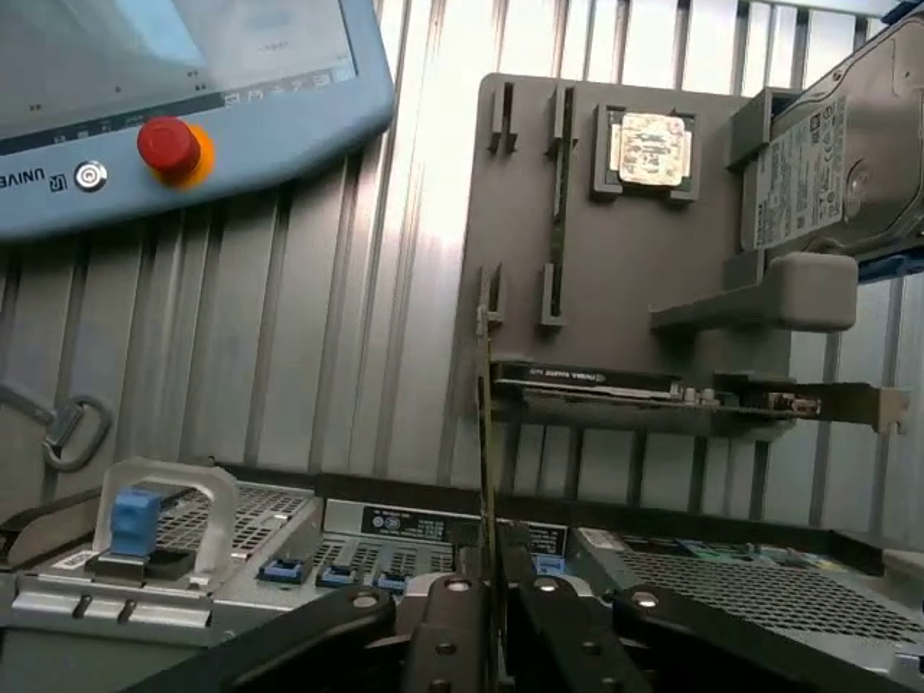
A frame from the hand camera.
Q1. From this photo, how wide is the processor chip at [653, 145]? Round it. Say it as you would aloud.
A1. four centimetres

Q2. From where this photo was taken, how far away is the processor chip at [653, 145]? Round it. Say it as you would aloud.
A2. thirty-four centimetres

